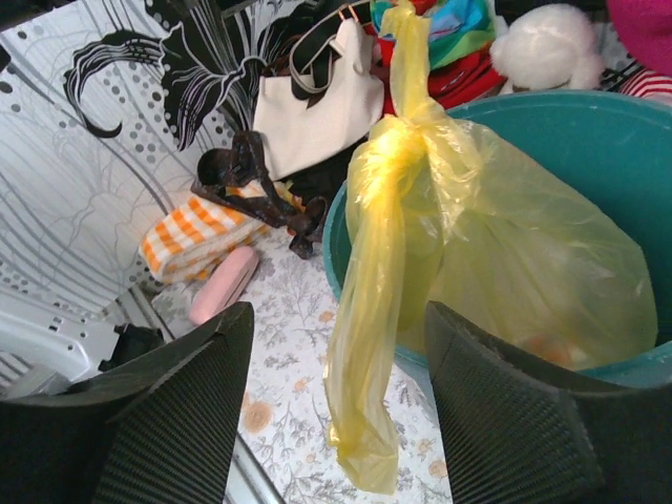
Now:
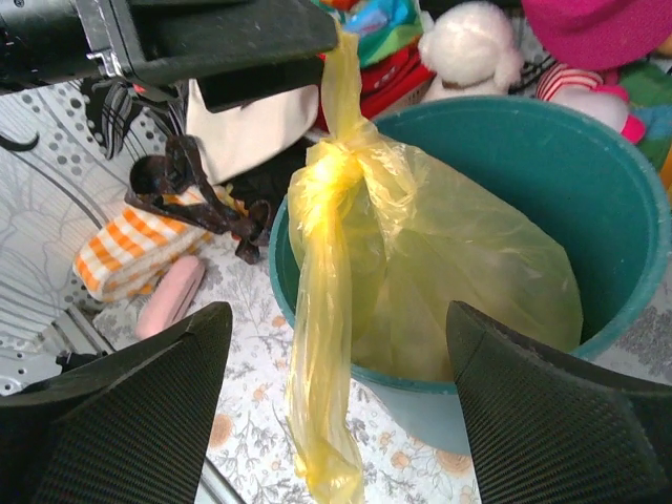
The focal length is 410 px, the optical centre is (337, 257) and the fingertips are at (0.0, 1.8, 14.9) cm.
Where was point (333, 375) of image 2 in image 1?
[376, 347]
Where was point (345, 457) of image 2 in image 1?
[380, 434]
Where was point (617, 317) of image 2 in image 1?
out of view
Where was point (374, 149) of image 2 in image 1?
[440, 126]
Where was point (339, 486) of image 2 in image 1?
[371, 463]
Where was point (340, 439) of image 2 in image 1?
[377, 414]
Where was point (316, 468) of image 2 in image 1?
[349, 440]
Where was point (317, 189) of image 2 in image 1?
[379, 162]
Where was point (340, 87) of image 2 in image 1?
[409, 67]
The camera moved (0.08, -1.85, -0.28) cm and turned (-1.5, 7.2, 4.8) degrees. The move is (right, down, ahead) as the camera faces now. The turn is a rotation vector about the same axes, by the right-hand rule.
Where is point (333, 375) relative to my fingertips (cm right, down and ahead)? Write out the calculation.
In image 1: (376, 347)
Lens distortion: small
Without the rotation = (376, 347) rotated by (1.5, -7.2, -4.8) degrees = (331, 334)
Disparity in y = 334 - 375 = -41 px
Pixels from centre = 334 - 257 = 77 px
Depth = (focal length · move down - pixels from centre · move ahead) / disparity = (410 · (-1.85) - 77 · (-0.28)) / (-41) = (-758.5 - (-21.56)) / (-41) = -736.94 / (-41) = 18.0 cm
Right of the camera = (x - centre x) · depth / focal length = (333 - 337) · 18.0 / 410 = -0.2 cm
Down from the camera = (y - centre y) · depth / focal length = (375 - 257) · 18.0 / 410 = 5.2 cm
From the fingertips = (right, down, depth) - fingertips = (-0.2, 5.2, 18.0) - (0.0, 1.8, 14.9) = (-0.2, 3.4, 3.1) cm
Would the fingertips close on that exact spot? no
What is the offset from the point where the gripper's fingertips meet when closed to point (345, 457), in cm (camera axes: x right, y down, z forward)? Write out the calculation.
In image 1: (380, 434)
Lens distortion: small
Without the rotation = (380, 434) rotated by (1.5, -7.2, -4.8) degrees = (342, 418)
Disparity in y = 418 - 457 = -39 px
Pixels from centre = 418 - 257 = 161 px
Depth = (focal length · move down - pixels from centre · move ahead) / disparity = (410 · (-1.85) - 161 · (-0.28)) / (-39) = (-758.5 - (-45.08)) / (-39) = -713.42 / (-39) = 18.3 cm
Right of the camera = (x - centre x) · depth / focal length = (345 - 337) · 18.3 / 410 = 0.4 cm
Down from the camera = (y - centre y) · depth / focal length = (457 - 257) · 18.3 / 410 = 8.9 cm
From the fingertips = (right, down, depth) - fingertips = (0.4, 8.9, 18.3) - (0.0, 1.8, 14.9) = (0.4, 7.1, 3.4) cm
Would the fingertips close on that exact spot? no
